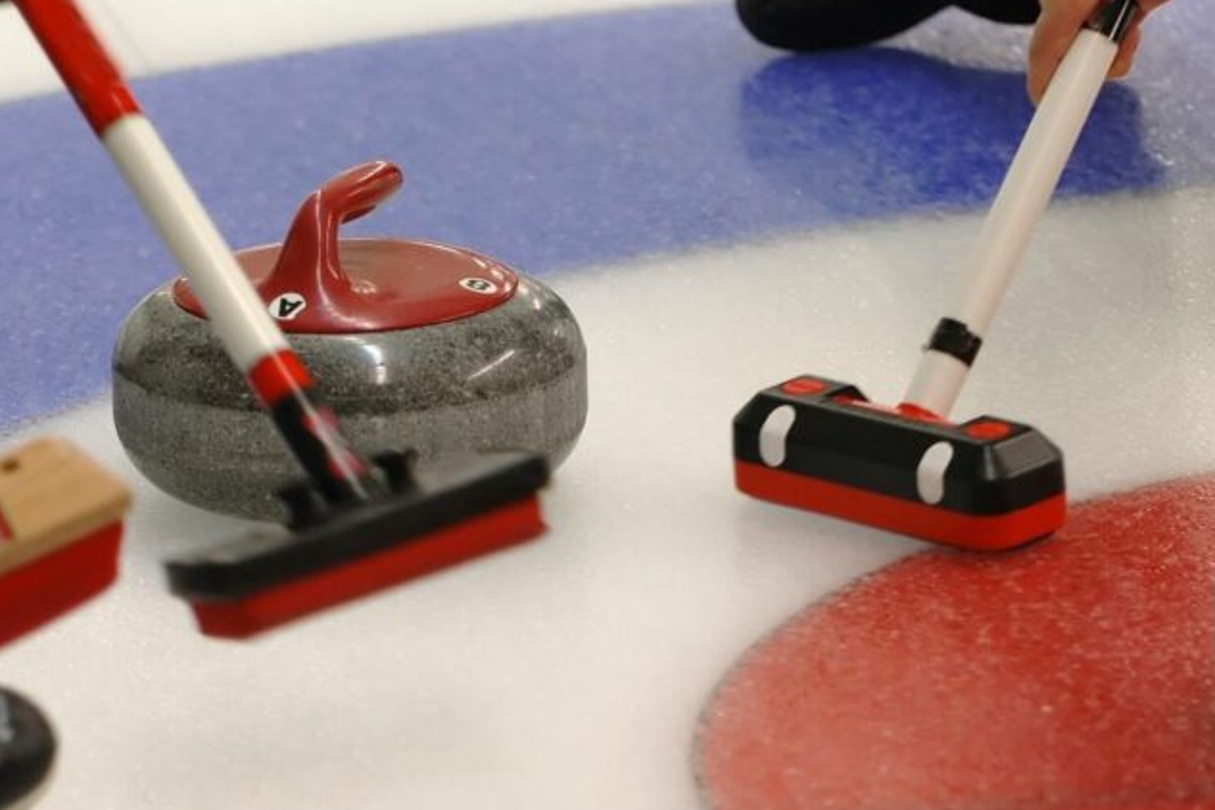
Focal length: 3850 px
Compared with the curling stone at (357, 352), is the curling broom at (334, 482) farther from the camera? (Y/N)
N
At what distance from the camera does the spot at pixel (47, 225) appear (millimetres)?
The camera is 3095 mm from the spot at pixel (47, 225).
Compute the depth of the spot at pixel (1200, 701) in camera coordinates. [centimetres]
Approximately 213.9 cm.
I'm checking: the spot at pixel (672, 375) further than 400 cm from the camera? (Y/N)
N
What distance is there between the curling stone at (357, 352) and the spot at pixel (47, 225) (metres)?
Best guess: 0.777 m.
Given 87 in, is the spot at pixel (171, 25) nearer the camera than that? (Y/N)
N
